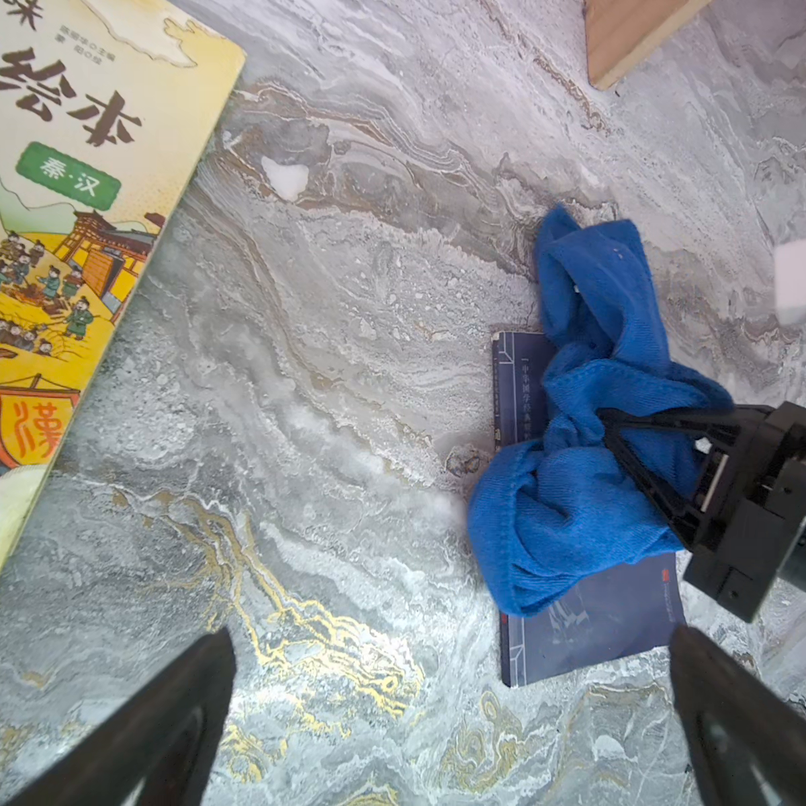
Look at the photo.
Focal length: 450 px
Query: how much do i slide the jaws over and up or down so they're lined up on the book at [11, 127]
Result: Left: 6.5 inches, then up: 3.8 inches
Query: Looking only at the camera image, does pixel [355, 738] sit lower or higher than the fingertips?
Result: Lower
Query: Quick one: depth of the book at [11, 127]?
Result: About 6.7 inches
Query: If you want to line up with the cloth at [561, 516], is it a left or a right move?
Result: Right
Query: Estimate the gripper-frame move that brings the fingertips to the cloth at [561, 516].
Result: Right: 2.1 inches, then down: 2.5 inches, then forward: 4.4 inches
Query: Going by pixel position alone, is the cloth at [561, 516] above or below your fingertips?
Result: Above
